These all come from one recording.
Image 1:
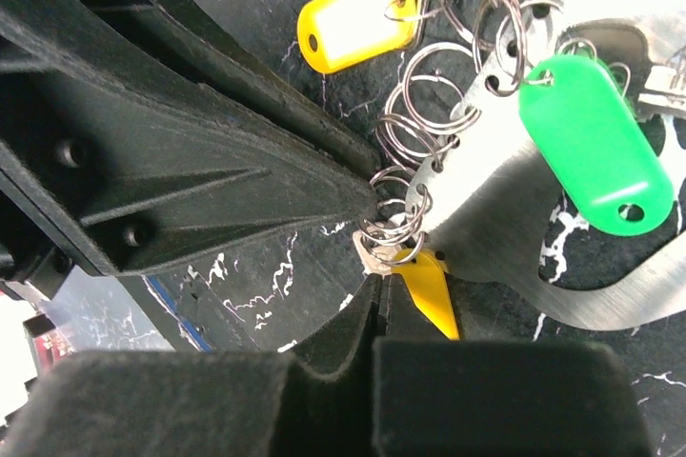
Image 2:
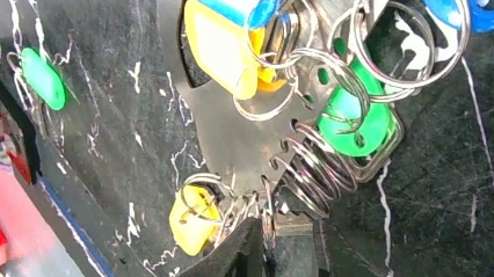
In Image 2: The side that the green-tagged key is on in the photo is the left.
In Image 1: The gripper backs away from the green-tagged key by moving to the left.
